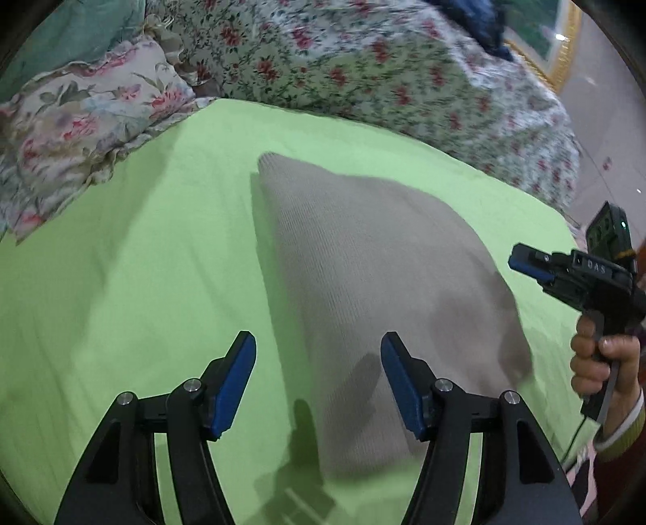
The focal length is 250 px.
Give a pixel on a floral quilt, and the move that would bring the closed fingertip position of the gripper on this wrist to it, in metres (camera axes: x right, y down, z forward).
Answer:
[363, 72], offset (0.085, -0.423, 0.238)

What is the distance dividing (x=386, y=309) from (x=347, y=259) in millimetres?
48

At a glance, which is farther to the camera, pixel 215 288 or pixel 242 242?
pixel 242 242

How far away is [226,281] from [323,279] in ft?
0.305

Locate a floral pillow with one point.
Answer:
(81, 120)

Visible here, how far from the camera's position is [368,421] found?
12.6cm

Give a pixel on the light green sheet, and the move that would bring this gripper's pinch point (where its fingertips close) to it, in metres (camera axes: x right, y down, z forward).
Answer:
(141, 263), offset (-0.174, -0.044, 0.070)

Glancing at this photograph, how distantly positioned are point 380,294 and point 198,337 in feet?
0.476

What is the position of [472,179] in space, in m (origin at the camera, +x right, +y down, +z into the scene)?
(0.361, -0.220, 0.488)

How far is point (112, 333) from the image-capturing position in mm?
153

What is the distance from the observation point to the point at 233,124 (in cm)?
34.9

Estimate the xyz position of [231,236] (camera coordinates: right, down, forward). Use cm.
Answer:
(-9.1, -3.7, 24.5)

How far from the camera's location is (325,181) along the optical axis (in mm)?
253

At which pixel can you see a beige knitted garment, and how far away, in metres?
(375, 291), 0.178 metres

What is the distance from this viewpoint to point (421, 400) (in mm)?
69

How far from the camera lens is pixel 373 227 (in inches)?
8.78

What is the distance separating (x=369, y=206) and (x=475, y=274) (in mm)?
134

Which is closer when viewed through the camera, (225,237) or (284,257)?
(284,257)

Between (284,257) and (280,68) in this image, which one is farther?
(280,68)

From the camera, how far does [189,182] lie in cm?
27.6

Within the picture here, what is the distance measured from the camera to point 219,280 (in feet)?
0.699
